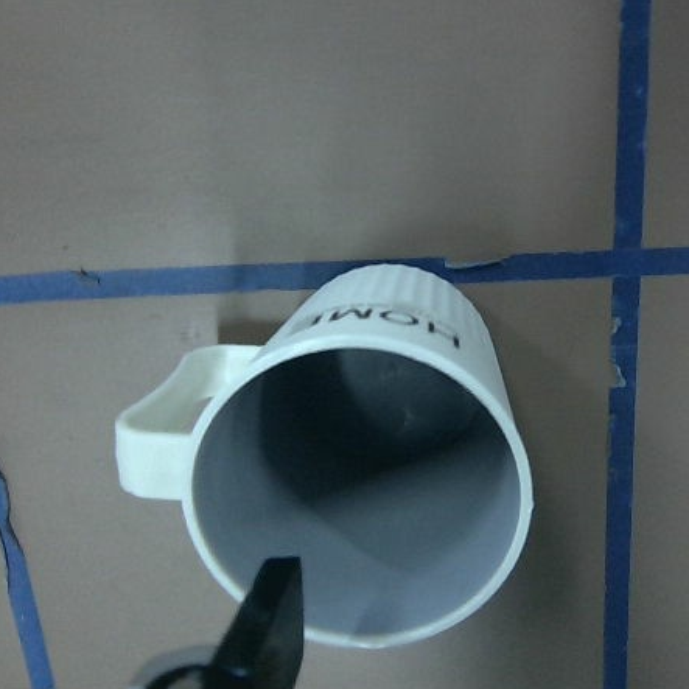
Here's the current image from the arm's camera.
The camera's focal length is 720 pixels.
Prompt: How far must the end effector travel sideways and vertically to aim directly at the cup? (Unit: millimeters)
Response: Shift 48 millimeters to the left and 0 millimeters up.

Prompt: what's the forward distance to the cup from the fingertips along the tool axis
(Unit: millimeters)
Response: Around 107 millimeters to go.

